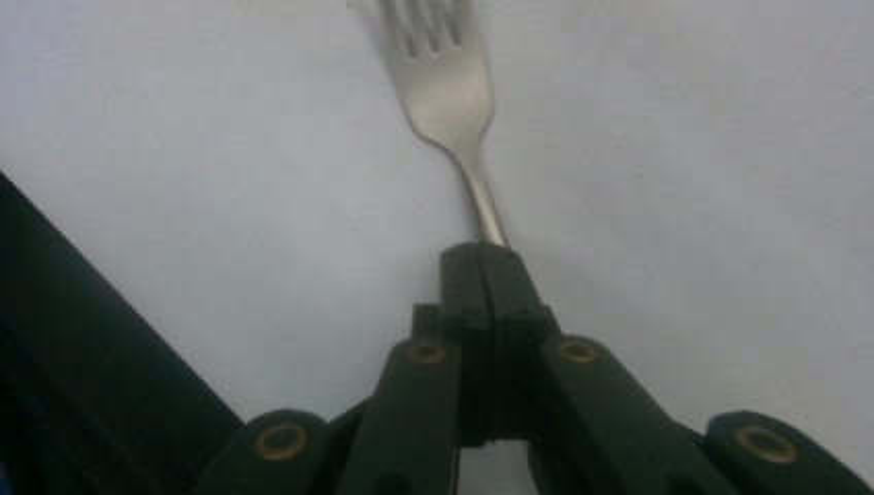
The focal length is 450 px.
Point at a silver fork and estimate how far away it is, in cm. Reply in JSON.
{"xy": [444, 71], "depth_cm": 11.9}
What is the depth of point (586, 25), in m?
0.120
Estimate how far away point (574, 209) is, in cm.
11.5
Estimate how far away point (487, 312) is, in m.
0.078
